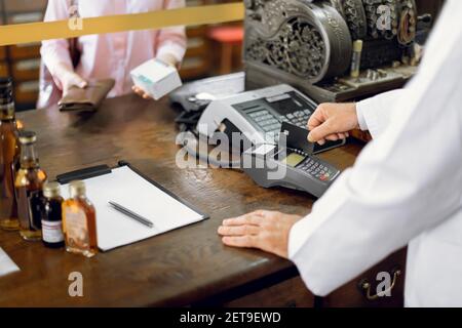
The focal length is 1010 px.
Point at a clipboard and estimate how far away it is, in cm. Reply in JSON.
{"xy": [138, 203], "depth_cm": 212.7}
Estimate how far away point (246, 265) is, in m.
1.93
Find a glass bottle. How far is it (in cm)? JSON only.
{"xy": [30, 189], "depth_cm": 196.5}
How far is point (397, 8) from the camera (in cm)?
256.4
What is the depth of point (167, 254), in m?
1.96
